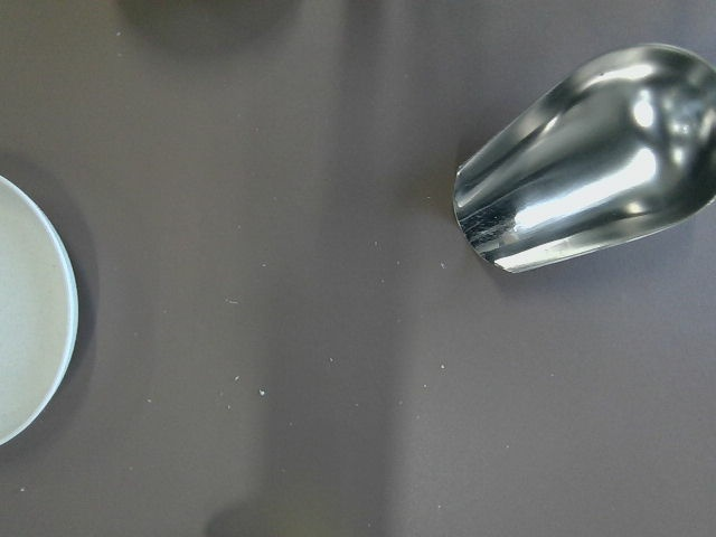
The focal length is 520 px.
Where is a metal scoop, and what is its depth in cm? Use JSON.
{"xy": [605, 162], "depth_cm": 27.3}
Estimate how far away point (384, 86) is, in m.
0.33
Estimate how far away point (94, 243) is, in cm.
35.5
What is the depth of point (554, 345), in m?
0.31
